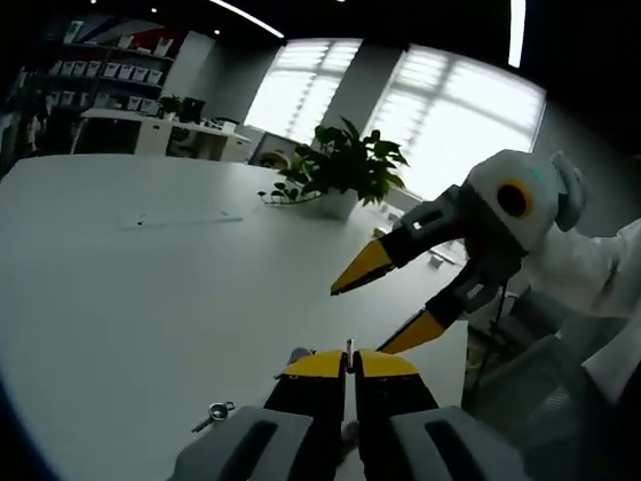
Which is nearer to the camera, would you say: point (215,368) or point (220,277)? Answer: Point (215,368)
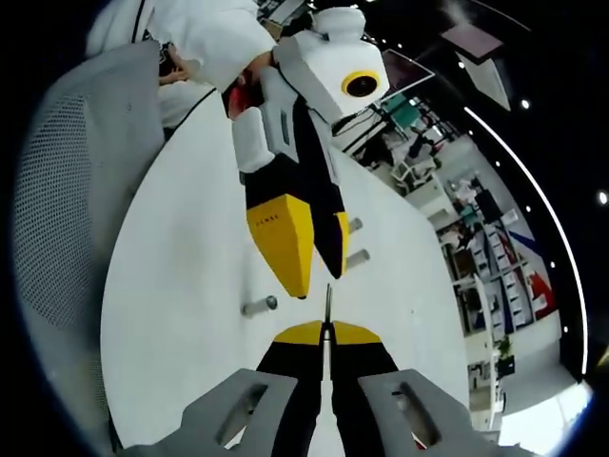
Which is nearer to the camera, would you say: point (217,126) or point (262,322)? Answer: Point (262,322)
